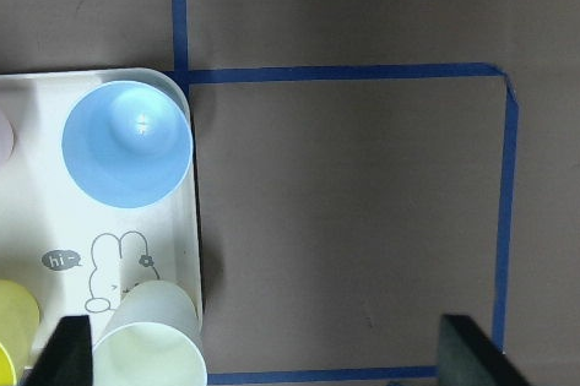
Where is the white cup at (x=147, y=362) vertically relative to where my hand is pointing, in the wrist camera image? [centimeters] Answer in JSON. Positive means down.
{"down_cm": 15.0}
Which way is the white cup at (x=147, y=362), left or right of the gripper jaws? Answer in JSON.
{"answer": "left"}
